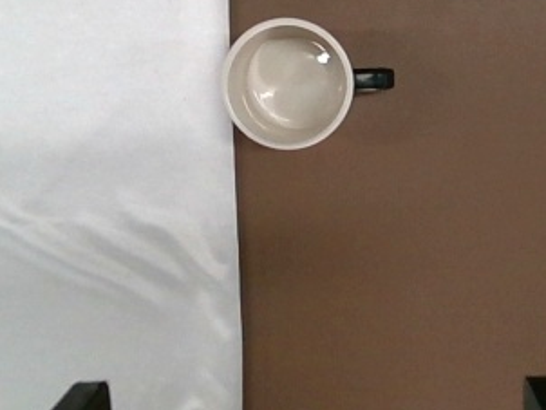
I'd like the distance from the camera to the mug near (288,82). [inches]
=> About 22.7 inches.
distance camera the cloth near (2,150)
[inches]
=> About 24.6 inches.
is the camera less than 11 inches away from the spot at (65,107)
=> No.
Q: distance between the mug near (288,82) and the cloth near (2,150) (inches)?
=> About 9.9 inches.
Now find how far the spot at (196,78) is from the spot at (49,275). [inches]
=> About 8.5 inches.
What's the z-distance of the spot at (272,111) from the camera (inches)?
=> About 22.9 inches.
